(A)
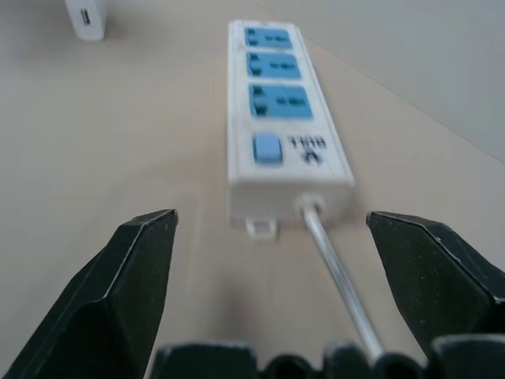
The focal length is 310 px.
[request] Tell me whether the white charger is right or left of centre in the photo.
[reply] Left
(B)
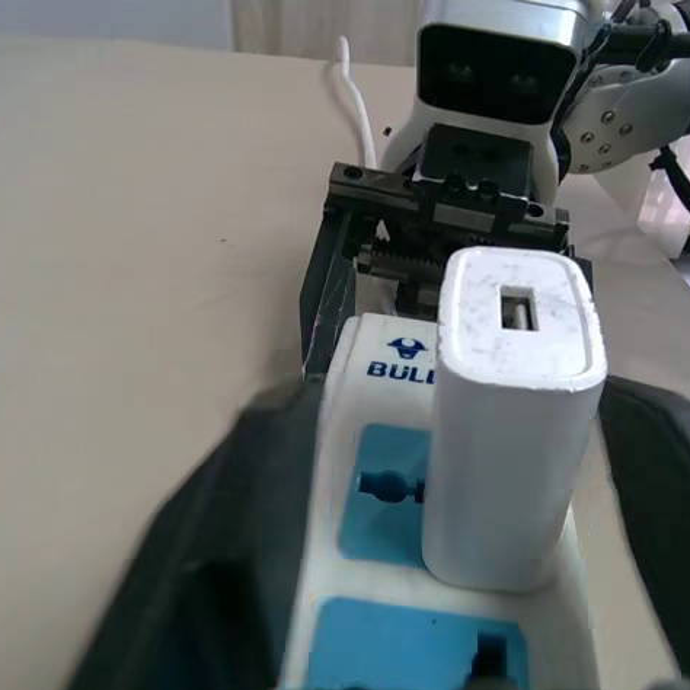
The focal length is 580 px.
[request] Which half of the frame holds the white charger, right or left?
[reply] Right
